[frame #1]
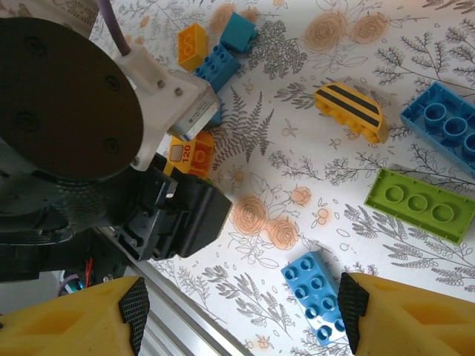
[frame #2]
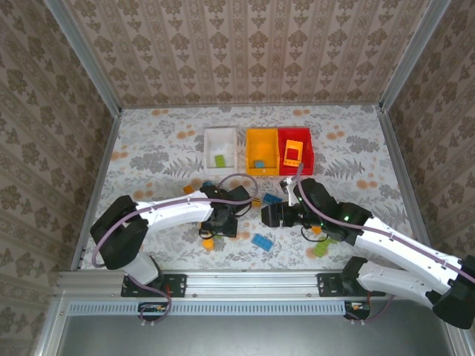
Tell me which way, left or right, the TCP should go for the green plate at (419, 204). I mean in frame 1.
Should be right.
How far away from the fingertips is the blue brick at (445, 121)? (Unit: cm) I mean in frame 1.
The gap is 18.5 cm.
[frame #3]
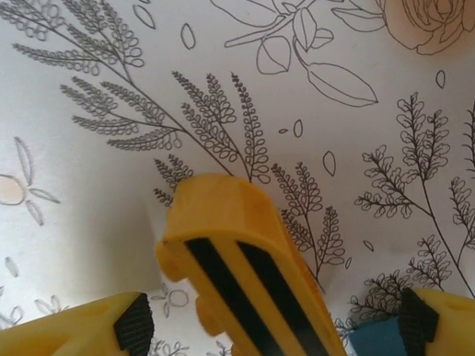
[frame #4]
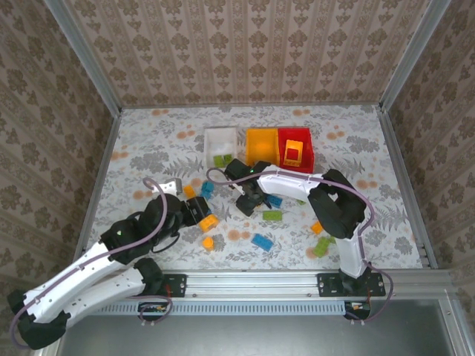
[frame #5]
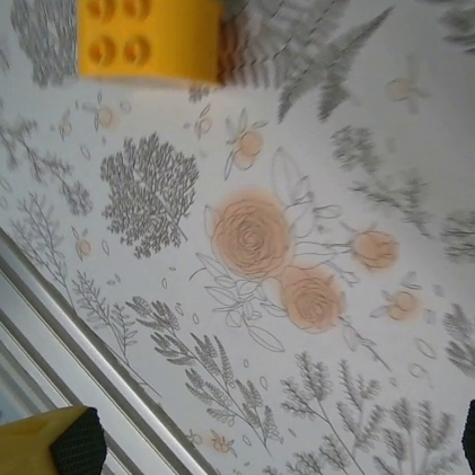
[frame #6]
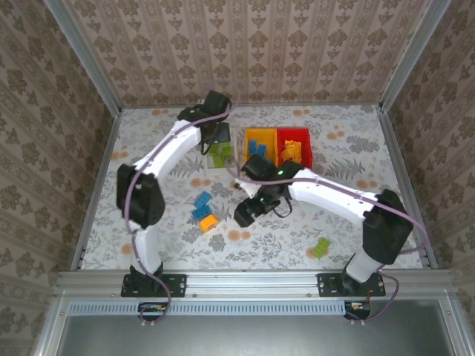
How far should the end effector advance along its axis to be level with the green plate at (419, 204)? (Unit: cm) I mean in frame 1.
That'd be 10.6 cm.
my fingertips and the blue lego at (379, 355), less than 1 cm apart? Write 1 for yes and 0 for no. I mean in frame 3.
0
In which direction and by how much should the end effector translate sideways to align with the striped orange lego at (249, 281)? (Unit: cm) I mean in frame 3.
0.5 cm to the left or so.
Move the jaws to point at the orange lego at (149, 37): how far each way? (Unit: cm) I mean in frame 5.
Move 4.9 cm to the left and 7.7 cm up.
